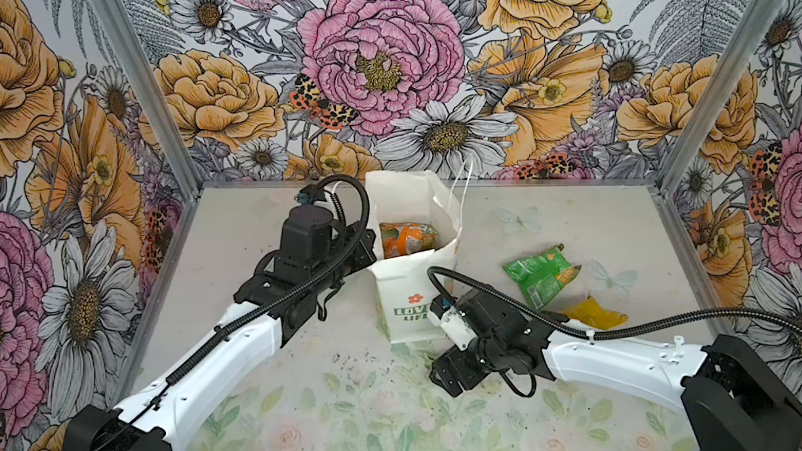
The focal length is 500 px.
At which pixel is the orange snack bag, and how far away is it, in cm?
(397, 239), 96.2 cm
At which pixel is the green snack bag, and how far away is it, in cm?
(545, 276), 100.4 cm
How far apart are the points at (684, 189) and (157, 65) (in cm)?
123.1
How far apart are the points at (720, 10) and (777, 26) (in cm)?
10.0
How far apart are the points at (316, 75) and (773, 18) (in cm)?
87.7
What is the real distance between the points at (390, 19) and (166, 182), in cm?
64.1
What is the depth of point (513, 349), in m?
0.655
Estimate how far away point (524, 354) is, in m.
0.639
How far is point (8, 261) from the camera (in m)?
0.703
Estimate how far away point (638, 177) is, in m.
1.282
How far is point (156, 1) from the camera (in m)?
0.927
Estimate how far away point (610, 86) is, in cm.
107.2
